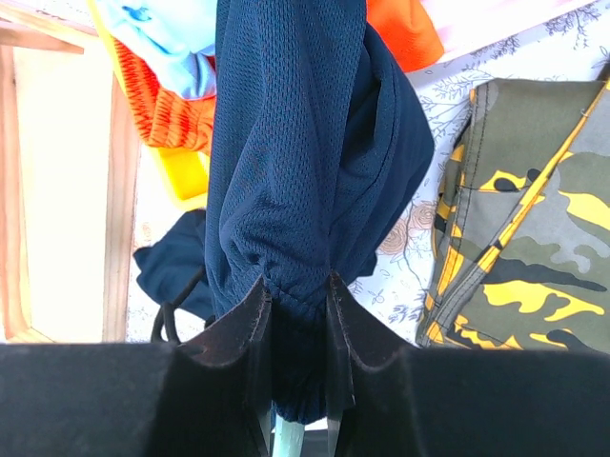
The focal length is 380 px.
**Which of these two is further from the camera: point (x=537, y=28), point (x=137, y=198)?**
point (x=137, y=198)

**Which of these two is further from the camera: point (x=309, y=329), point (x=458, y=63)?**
point (x=458, y=63)

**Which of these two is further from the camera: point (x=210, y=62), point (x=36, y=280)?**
point (x=36, y=280)

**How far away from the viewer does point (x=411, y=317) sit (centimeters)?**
41.1 centimeters

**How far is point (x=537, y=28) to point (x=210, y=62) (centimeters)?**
27.4 centimeters

